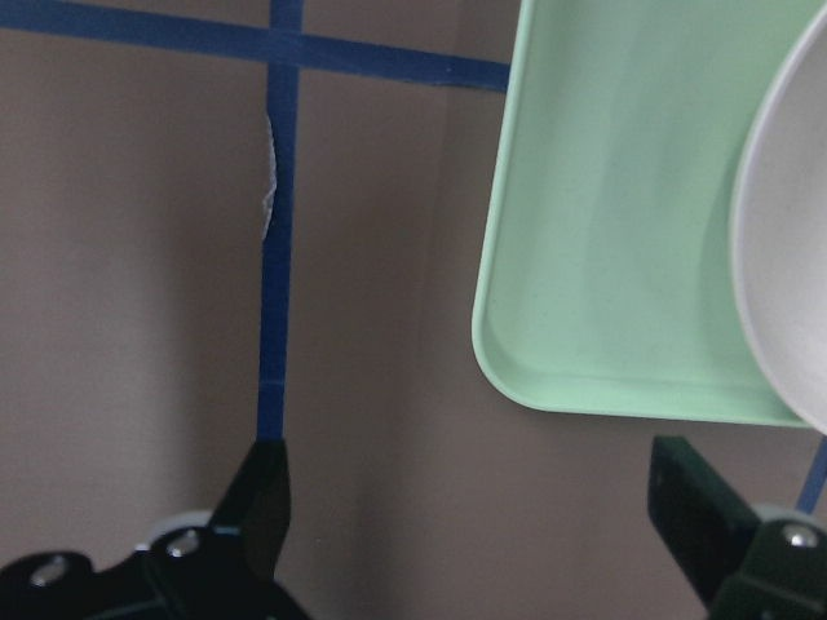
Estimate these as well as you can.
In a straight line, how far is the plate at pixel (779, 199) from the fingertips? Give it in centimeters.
15.1
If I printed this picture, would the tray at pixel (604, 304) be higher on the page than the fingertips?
yes
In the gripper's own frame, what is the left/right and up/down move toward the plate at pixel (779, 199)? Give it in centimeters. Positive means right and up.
11.5, 6.4
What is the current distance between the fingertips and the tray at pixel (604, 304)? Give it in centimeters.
9.9
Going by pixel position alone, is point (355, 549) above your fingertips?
no
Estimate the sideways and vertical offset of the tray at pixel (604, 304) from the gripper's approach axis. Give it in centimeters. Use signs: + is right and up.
5.5, 2.5
